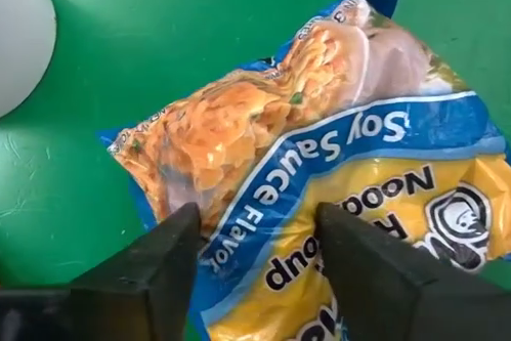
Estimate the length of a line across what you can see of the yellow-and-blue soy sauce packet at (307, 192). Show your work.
Actual size ≈ 9.5 cm
Opposite edges: (201, 250), (480, 100)
Apparent size = √((480 − 201)² + (250 − 100)²) = 317 px
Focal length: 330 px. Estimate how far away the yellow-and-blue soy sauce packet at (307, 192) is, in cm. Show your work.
Distance from the camera = focal length × actual size / apparent size = 330 × 9.5 / 317 = 9.9 cm
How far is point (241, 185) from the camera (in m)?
0.097
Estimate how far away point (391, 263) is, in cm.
6.6
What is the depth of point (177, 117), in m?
0.110
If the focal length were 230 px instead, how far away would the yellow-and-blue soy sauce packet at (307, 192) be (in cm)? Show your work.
Distance from the camera = focal length × actual size / apparent size = 230 × 9.5 / 317 = 6.9 cm
